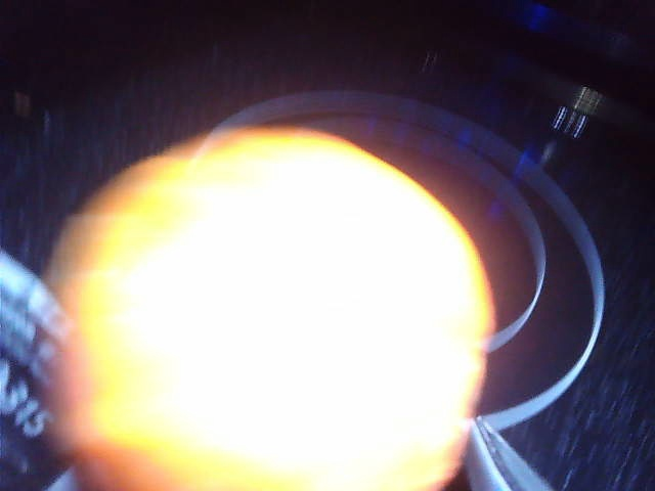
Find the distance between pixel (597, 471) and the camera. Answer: 13cm
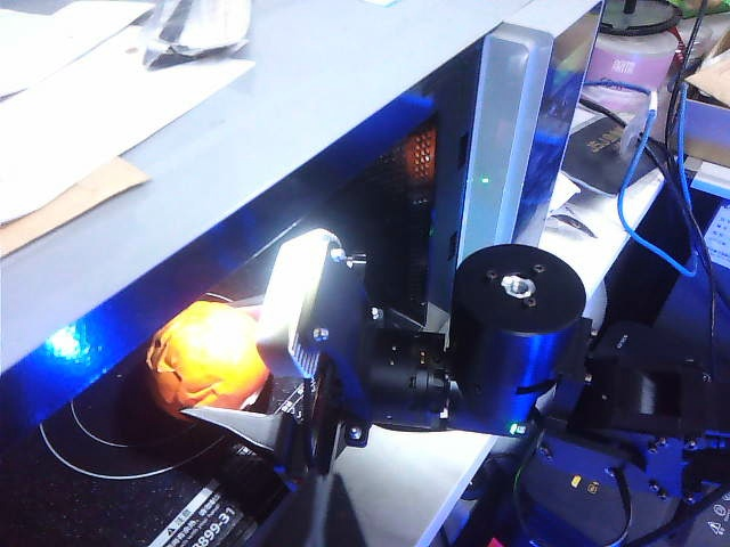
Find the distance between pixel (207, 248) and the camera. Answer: 17cm
